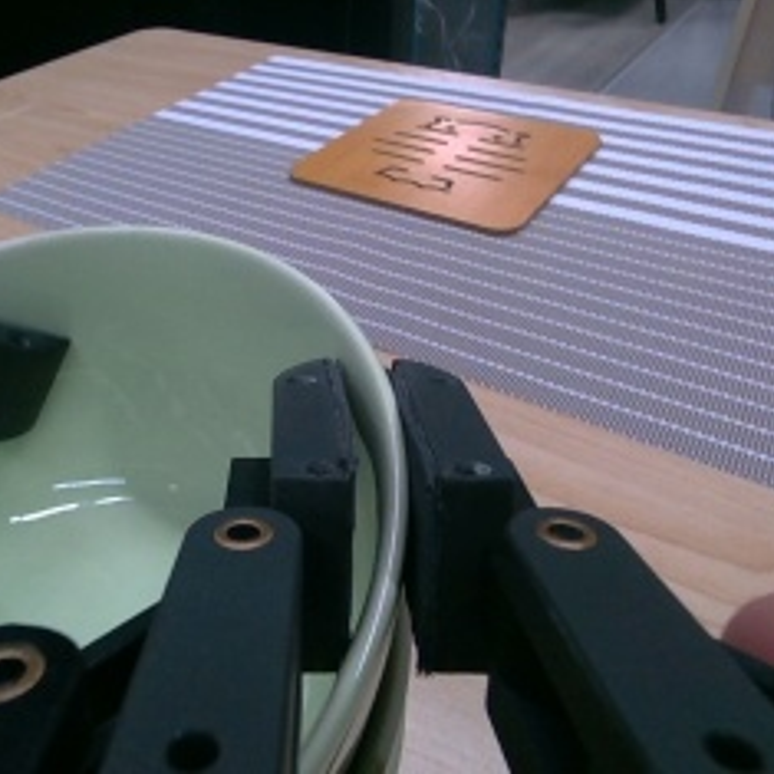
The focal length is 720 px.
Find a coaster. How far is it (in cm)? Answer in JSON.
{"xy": [449, 163], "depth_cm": 40.3}
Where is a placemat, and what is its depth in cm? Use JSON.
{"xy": [676, 294], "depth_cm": 30.1}
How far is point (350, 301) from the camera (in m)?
0.31
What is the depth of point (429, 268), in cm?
32.7
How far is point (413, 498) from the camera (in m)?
0.08
